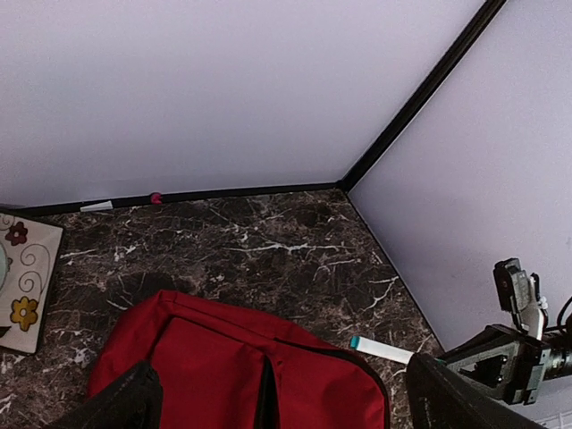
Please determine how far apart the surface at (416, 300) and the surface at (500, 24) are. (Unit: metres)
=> 0.760 m
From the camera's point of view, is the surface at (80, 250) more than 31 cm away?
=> Yes
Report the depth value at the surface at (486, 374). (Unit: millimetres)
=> 233 mm
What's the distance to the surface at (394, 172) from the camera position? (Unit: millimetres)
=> 801 mm
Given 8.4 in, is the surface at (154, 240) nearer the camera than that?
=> No
